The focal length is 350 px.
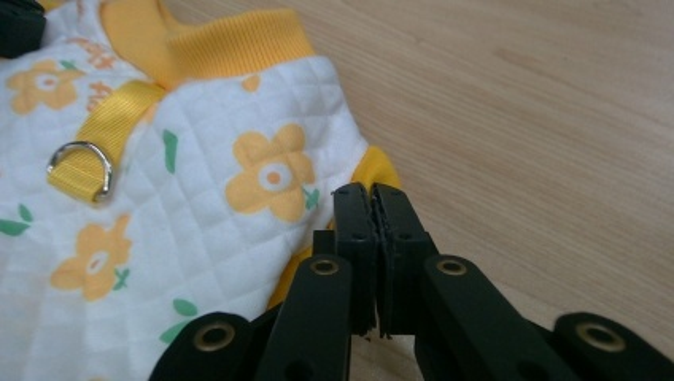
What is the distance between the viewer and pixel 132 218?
111 millimetres

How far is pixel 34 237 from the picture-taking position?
0.115 metres

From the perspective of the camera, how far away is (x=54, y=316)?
10.3 centimetres

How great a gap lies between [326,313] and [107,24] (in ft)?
0.537

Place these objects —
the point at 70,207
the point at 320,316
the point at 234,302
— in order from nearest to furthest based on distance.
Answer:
the point at 320,316 < the point at 234,302 < the point at 70,207

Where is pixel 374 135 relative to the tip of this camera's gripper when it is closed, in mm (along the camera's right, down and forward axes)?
(6, -30, 22)

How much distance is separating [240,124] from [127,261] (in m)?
0.055

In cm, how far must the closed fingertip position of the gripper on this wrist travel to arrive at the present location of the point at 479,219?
3.9

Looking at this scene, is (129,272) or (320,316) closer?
(320,316)

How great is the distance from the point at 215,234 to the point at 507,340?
0.076m

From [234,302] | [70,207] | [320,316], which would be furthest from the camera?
[70,207]

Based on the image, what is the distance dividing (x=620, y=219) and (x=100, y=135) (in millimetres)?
179

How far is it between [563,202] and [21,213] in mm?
186

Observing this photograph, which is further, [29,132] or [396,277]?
[29,132]

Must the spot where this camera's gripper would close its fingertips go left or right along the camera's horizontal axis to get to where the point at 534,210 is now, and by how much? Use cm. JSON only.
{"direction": "right", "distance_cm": 5.8}

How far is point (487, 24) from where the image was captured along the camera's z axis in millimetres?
161

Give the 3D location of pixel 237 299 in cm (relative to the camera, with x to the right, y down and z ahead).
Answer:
(-2.6, 2.9, 9.2)

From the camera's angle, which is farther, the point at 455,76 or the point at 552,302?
the point at 455,76

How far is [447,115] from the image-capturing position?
13.7 centimetres

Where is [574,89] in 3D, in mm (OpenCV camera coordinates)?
(98, -42, 140)

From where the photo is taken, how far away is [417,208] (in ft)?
0.389

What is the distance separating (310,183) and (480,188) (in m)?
0.061

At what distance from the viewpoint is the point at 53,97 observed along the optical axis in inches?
5.01

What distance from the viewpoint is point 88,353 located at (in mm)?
98

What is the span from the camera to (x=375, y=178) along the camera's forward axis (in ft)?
0.346

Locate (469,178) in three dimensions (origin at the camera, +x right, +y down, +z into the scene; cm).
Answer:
(4.8, -0.5, 12.3)

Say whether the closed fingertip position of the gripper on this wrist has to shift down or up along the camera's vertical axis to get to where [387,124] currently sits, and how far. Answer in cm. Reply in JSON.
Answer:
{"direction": "up", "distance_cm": 3.5}
